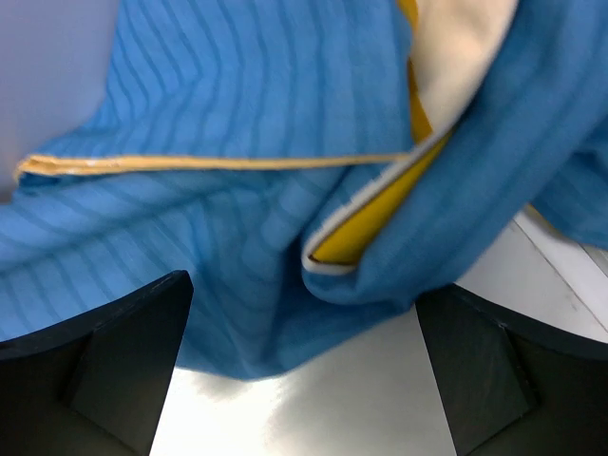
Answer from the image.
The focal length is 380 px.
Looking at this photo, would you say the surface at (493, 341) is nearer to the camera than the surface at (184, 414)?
yes

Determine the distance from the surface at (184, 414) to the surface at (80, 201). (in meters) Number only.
0.098

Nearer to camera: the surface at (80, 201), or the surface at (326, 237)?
surface at (326, 237)

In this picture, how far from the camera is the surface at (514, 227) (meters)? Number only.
0.151

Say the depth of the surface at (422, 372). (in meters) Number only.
0.147

